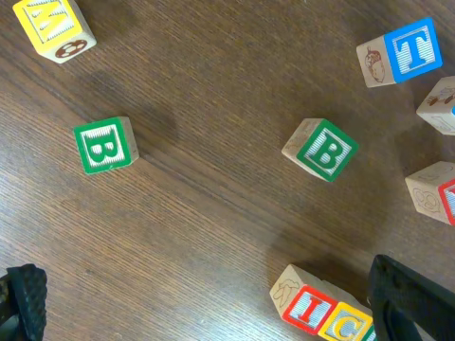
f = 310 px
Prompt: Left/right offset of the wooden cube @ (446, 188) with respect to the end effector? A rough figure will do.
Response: I'd say 0.16 metres right.

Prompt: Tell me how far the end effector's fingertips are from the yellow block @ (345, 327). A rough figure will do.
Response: 0.17 metres.

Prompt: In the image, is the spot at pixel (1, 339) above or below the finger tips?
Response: The spot at pixel (1, 339) appears below the finger tips in the image.

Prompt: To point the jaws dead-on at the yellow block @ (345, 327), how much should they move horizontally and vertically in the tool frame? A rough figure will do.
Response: Shift 0.10 metres right and 0.12 metres down.

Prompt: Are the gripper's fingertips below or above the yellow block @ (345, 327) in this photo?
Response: In the photo, the gripper's fingertips are above the yellow block @ (345, 327).

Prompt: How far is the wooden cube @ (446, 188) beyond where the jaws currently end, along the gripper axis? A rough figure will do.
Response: Approx. 0.10 metres.

